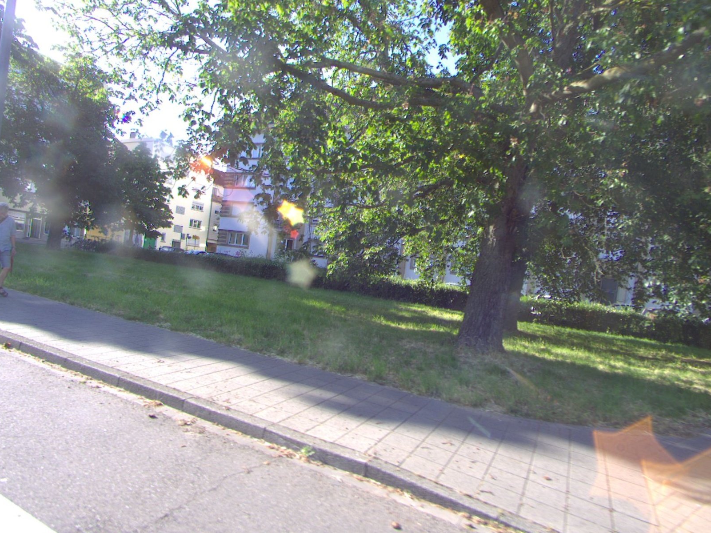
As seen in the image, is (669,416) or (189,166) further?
(189,166)

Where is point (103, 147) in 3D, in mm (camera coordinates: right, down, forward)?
(-13769, -6232, 24034)

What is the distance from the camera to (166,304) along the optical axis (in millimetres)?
9842

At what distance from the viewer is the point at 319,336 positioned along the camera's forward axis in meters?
8.15

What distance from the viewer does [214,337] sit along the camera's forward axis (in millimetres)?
7174

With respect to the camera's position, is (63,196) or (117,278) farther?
(63,196)

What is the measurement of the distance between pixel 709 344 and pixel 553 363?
535 inches

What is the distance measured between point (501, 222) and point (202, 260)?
24146 mm

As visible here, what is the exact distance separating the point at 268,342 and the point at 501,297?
450 cm

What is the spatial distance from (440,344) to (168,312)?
5.48 meters

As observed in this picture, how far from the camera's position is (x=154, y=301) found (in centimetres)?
986

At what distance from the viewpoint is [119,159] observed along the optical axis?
81.4 ft

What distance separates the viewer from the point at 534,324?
19715 millimetres

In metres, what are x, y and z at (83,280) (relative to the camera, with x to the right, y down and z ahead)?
(-7.82, 0.39, 12.56)

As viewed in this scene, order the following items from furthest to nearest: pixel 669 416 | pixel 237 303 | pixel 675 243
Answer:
pixel 237 303
pixel 675 243
pixel 669 416

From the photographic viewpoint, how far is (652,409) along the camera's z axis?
19.1 feet

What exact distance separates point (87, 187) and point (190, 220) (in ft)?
150

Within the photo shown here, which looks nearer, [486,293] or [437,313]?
[486,293]

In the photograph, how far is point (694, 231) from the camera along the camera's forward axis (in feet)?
33.1

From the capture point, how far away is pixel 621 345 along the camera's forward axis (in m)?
15.2

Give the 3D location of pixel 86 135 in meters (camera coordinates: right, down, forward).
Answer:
(-17.04, -7.96, 27.90)

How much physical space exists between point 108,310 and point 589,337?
1639cm

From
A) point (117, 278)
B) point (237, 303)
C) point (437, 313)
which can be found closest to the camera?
point (237, 303)
